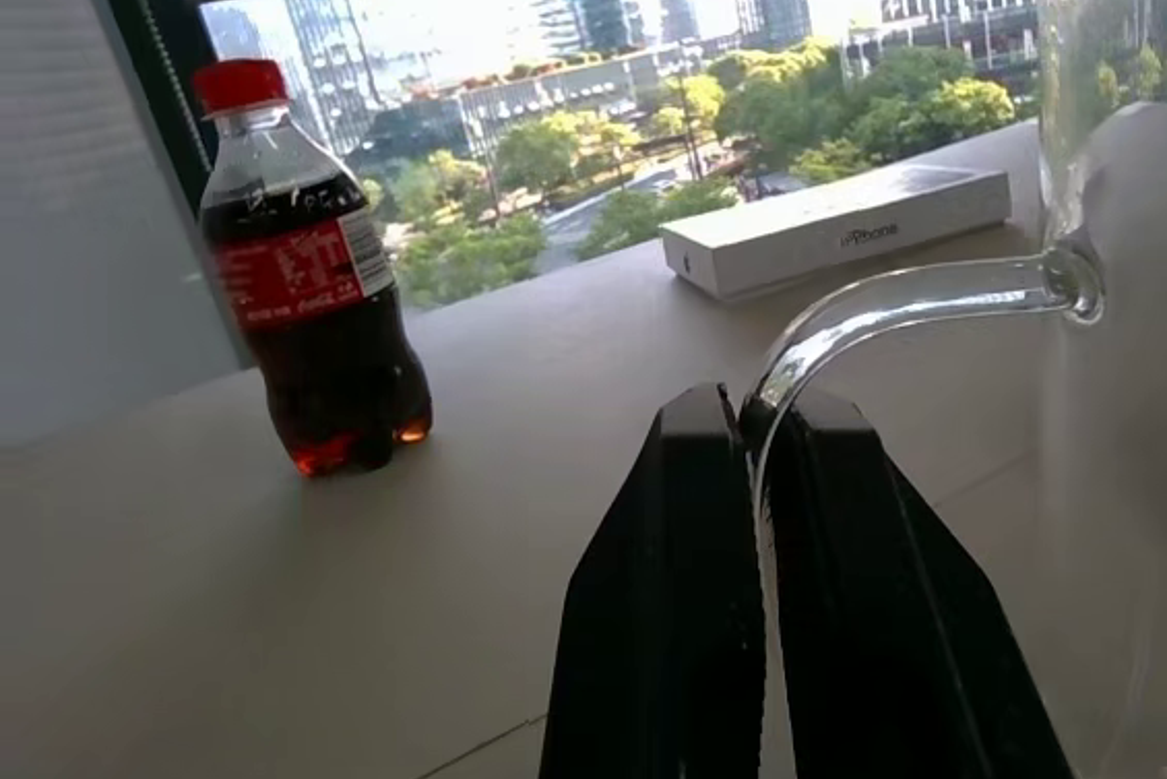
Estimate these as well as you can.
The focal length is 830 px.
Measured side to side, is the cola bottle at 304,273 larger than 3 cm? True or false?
true
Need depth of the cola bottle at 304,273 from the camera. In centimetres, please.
29.5 cm
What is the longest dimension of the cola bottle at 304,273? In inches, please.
6.3 in
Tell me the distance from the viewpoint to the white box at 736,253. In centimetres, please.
43.0 cm
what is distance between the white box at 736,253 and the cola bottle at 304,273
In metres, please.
0.215 m
